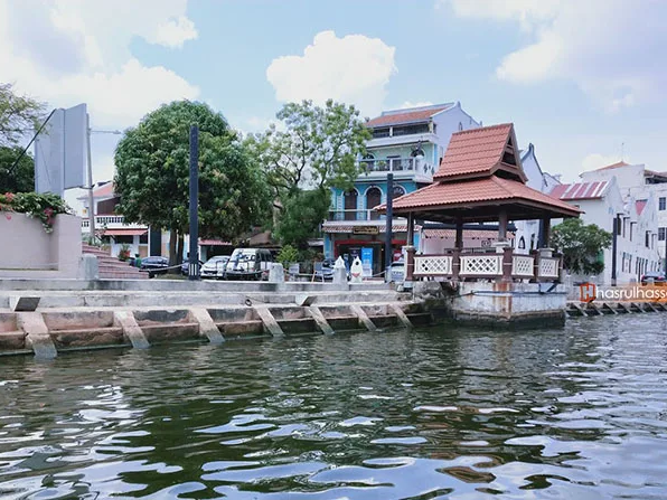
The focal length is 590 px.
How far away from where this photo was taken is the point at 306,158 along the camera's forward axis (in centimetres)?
3406

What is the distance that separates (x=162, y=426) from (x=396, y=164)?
1254 inches

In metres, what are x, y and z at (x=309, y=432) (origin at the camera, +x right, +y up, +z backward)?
(-0.23, -1.74, -5.65)

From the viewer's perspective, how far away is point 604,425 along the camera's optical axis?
6.19m

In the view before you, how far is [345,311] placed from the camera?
1564 cm

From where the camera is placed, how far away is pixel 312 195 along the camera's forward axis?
1359 inches

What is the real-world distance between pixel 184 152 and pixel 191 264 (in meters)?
12.2

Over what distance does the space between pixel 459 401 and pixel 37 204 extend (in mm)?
15834

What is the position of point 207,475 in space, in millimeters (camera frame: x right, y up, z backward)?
(-935, -1678, -4367)

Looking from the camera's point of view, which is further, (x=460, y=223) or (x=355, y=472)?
(x=460, y=223)

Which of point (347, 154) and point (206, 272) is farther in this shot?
point (347, 154)

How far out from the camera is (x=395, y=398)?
726 cm

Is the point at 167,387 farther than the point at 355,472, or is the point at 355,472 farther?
the point at 167,387

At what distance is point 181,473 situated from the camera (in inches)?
173

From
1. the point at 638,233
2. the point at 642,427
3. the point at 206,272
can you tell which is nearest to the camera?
the point at 642,427

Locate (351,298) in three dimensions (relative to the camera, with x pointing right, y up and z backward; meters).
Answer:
(0.54, -1.43, -17.60)

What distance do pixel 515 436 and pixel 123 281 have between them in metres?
10.4

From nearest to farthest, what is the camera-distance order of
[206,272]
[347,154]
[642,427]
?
[642,427], [206,272], [347,154]

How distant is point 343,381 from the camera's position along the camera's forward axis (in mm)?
8343

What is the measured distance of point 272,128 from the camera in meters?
33.8

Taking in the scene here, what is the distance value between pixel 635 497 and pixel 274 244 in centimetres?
3541

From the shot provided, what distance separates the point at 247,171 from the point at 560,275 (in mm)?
14359

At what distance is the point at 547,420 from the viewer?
6.39m
